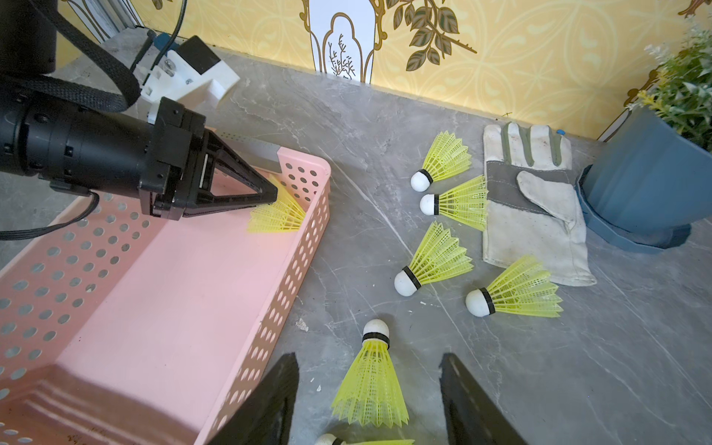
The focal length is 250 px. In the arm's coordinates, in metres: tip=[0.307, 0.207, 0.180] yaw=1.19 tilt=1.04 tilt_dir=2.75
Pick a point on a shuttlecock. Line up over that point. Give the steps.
Shuttlecock: at (371, 385)
Going straight down, the gripper lands at: (361, 386)
Gap right in the image: about 0.009 m
Gap up in the image: about 0.001 m
Image right, in the arm's axes = (cos(yaw), sin(yaw)) = (cos(1.19), sin(1.19)) = (0.372, 0.928)
Image up, in the arm's axes = (-sin(yaw), cos(yaw)) = (-0.928, 0.372)
Move = gap right * image right + gap up * image up = 0.009 * (0.372, 0.928) + 0.001 * (-0.928, 0.372) = (0.002, 0.009) m
Target = tip + move = (0.307, 0.207) + (0.002, 0.009) = (0.309, 0.216) m
Length of the move = sqrt(0.002^2 + 0.009^2) = 0.009 m
Lined up before moving (within 0.02 m)? 0.009 < 0.02, so yes
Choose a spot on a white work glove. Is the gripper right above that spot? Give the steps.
White work glove: at (535, 216)
Going straight down, the gripper lands at: (361, 386)
Gap right in the image: about 0.235 m
Gap up in the image: about 0.190 m
Image right, in the arm's axes = (cos(yaw), sin(yaw)) = (cos(1.19), sin(1.19)) = (0.372, 0.928)
Image up, in the arm's axes = (-sin(yaw), cos(yaw)) = (-0.928, 0.372)
Move = gap right * image right + gap up * image up = 0.235 * (0.372, 0.928) + 0.190 * (-0.928, 0.372) = (-0.089, 0.289) m
Target = tip + move = (0.307, 0.207) + (-0.089, 0.289) = (0.218, 0.496) m
Length of the move = sqrt((-0.089)^2 + 0.289^2) = 0.302 m
Lined up (within 0.02 m)? 0.302 >= 0.02, so no
